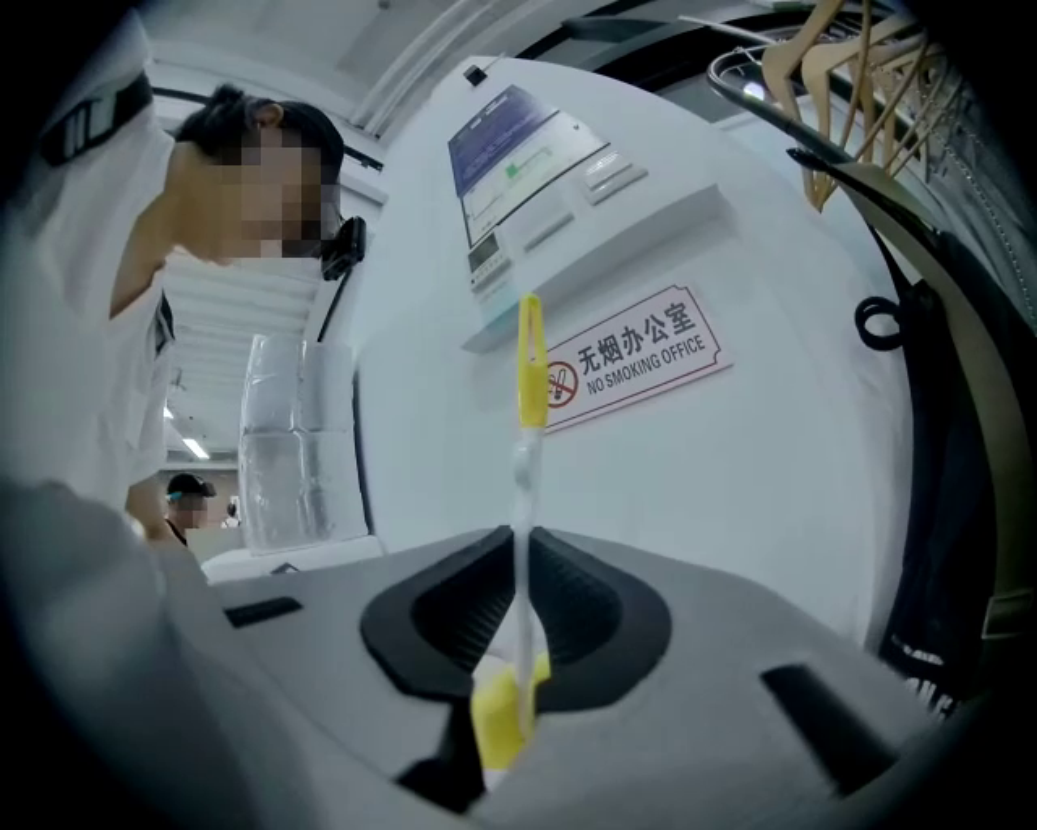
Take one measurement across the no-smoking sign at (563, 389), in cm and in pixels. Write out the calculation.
True size ~ 6.1 cm
Edge pixels: (563, 362), (563, 406)
Size in pixels = 406 - 362 = 44 px
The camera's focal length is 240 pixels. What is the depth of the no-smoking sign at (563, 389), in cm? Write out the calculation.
Depth = focal length * true size / size in pixels = 240 * 6.1 / 44 = 33.3 cm
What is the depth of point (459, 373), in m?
0.467
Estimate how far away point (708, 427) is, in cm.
21.8
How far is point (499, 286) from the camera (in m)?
0.354
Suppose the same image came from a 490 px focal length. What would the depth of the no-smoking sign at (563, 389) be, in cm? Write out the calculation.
Depth = focal length * true size / size in pixels = 490 * 6.1 / 44 = 67.9 cm
